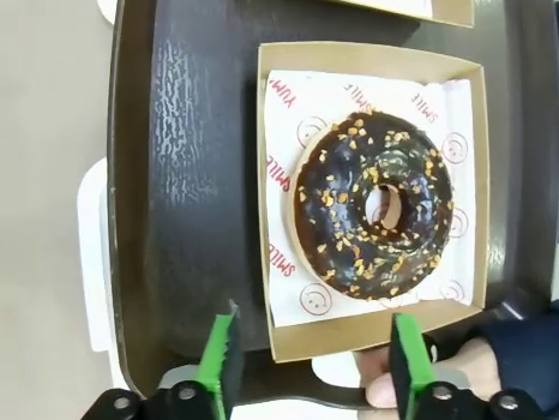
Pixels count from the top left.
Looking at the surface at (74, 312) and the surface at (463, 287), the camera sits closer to the surface at (463, 287).
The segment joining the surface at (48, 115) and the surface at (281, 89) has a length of 268mm.
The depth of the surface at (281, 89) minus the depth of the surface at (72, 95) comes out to -155mm.
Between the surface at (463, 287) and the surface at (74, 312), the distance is 350mm.
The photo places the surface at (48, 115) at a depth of 366mm.
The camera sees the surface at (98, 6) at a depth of 370mm.
